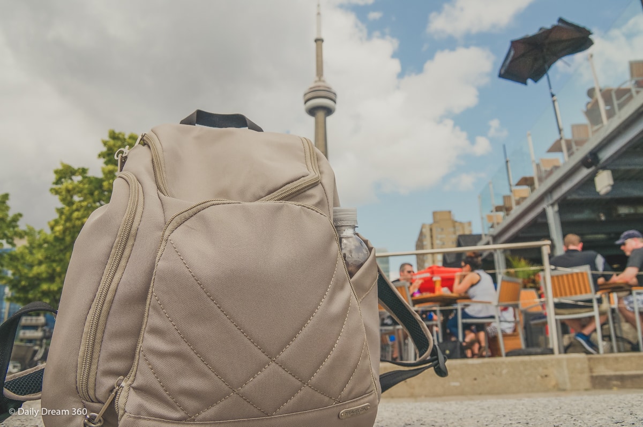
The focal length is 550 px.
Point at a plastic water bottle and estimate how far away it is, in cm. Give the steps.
Pixel: (350, 238)
Edge pixels: (342, 208), (357, 271)
Span in pixels = √((357 − 342)² + (271 − 208)²) = 65 px
Real span ≈ 8.0 cm
Depth = focal length × real span / span in pixels = 550 × 8.0 / 65 = 67.7 cm
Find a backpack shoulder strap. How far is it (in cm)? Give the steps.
Pixel: (415, 334)
Edge pixels: (379, 267), (420, 373)
Span in pixels = √((420 − 379)² + (373 − 267)²) = 114 px
Real span ≈ 15.5 cm
Depth = focal length × real span / span in pixels = 550 × 15.5 / 114 = 74.8 cm
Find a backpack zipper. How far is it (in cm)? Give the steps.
Pixel: (104, 290)
Edge pixels: (81, 396), (135, 178)
Span in pixels = √((135 − 81)² + (396 − 178)²) = 225 px
Real span ≈ 22.5 cm
Depth = focal length × real span / span in pixels = 550 × 22.5 / 225 = 55.0 cm
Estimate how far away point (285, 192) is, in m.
0.634
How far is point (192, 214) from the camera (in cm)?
57.0
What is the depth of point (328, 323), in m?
0.548
